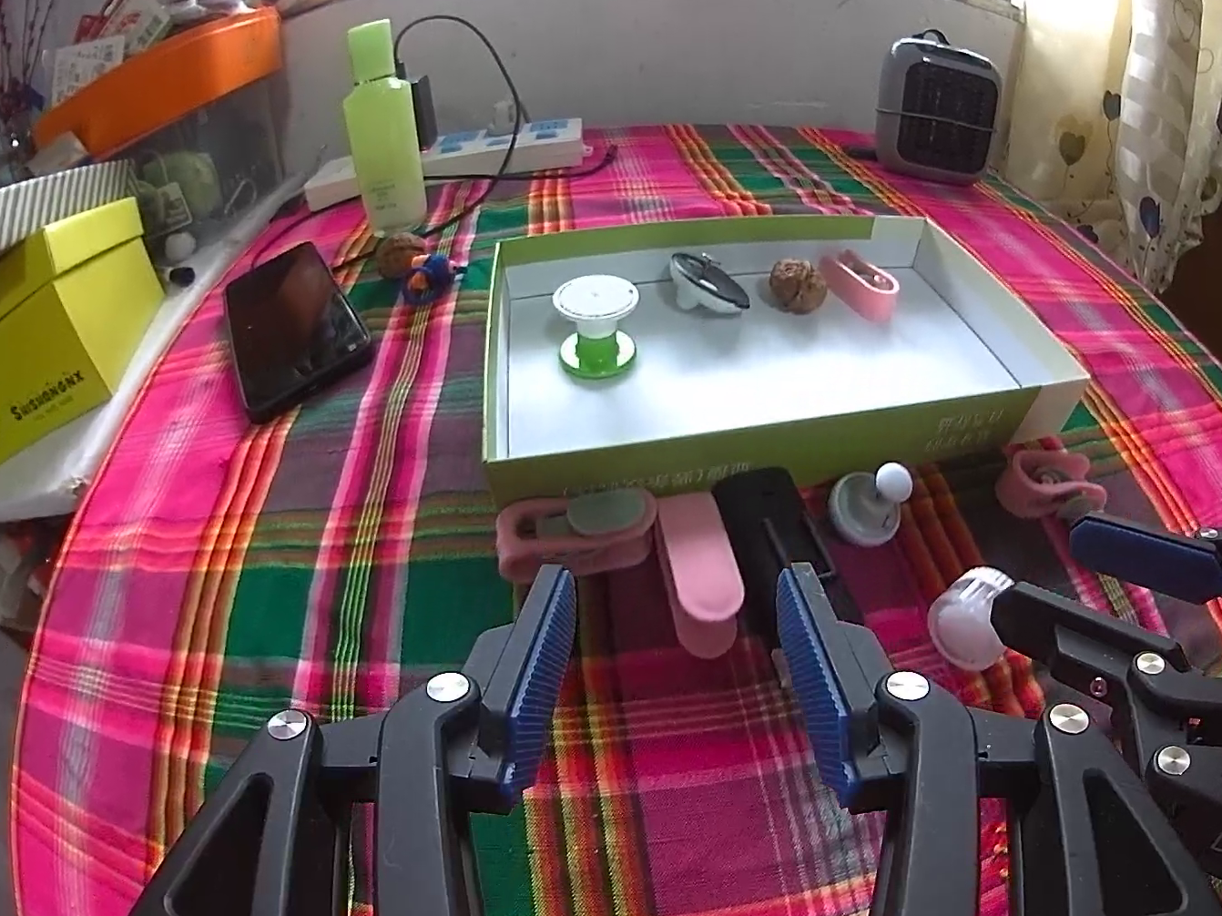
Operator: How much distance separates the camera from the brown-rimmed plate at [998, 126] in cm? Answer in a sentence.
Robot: I don't see a brown-rimmed plate.
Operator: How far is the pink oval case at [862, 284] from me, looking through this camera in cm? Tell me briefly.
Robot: 26.1 cm or so.
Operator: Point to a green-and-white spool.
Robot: [595, 328]
